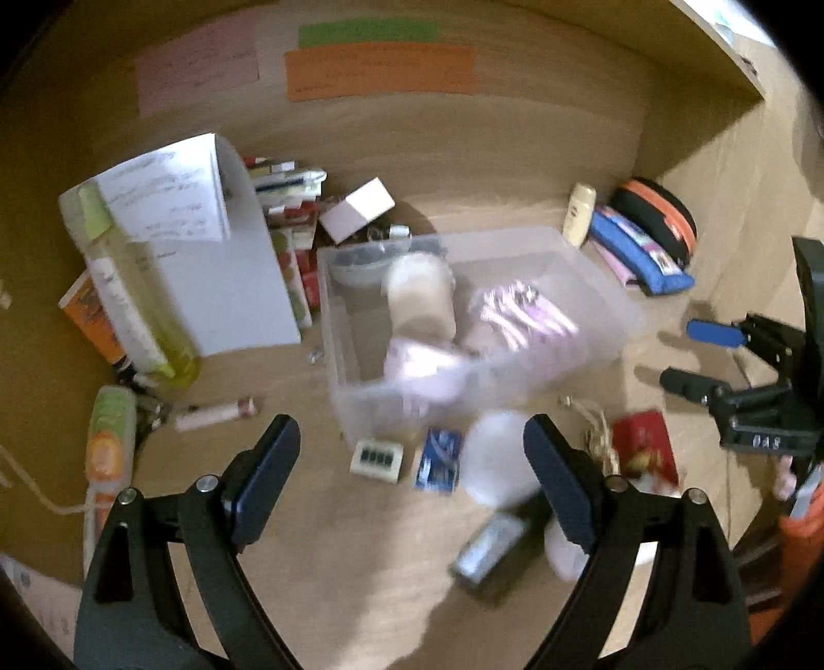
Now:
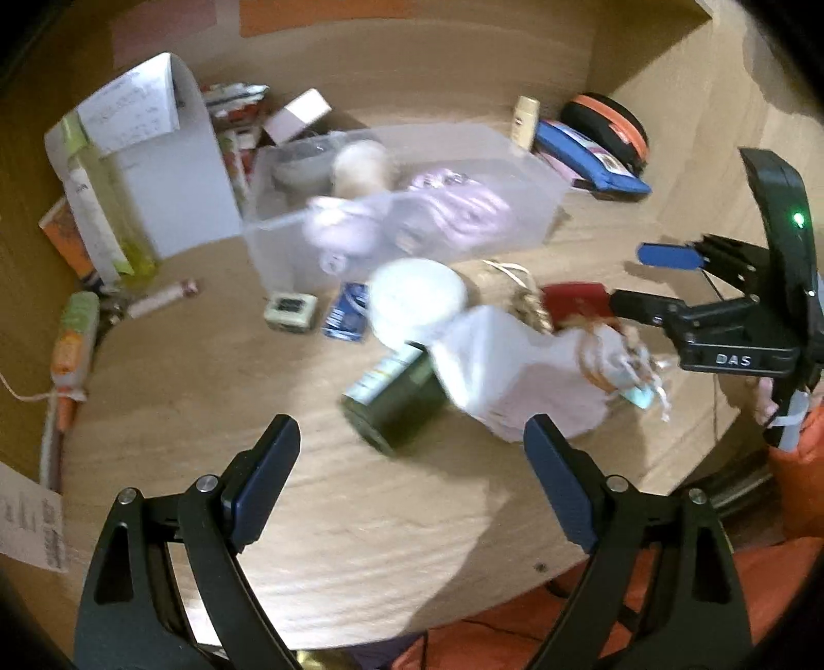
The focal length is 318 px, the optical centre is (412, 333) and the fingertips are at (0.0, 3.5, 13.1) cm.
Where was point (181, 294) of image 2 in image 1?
[238, 415]
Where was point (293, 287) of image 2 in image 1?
[375, 432]
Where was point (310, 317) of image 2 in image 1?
[398, 468]
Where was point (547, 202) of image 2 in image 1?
[613, 324]
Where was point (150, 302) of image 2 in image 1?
[200, 418]
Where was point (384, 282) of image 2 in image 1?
[477, 441]
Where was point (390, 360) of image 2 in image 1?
[491, 533]
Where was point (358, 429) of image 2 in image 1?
[456, 583]
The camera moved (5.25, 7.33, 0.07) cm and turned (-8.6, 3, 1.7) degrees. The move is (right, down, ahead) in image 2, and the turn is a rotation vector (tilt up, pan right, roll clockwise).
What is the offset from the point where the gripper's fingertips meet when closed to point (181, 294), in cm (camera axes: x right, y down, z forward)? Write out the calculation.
Match in image 1: (238, 415)
Lens distortion: too large to triangulate
Depth by eye ≈ 22.9 cm
Right of the camera ≈ -20.8 cm
Down from the camera ≈ -3.5 cm
Offset = (right, down, depth) - fingertips = (-20.8, -3.5, 22.9) - (0.0, 3.5, 13.1) = (-20.8, -7.0, 9.8) cm
If I closed now, would that point be between the fingertips? no
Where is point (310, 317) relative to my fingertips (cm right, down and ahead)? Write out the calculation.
Match in image 1: (398, 468)
Lens distortion: too large to triangulate
Depth by eye ≈ 21.1 cm
Right of the camera ≈ -7.0 cm
Down from the camera ≈ -1.1 cm
Offset = (right, down, depth) - fingertips = (-7.0, -1.1, 21.1) - (0.0, 3.5, 13.1) = (-7.0, -4.6, 8.0) cm
If I closed now, would that point be between the fingertips? no
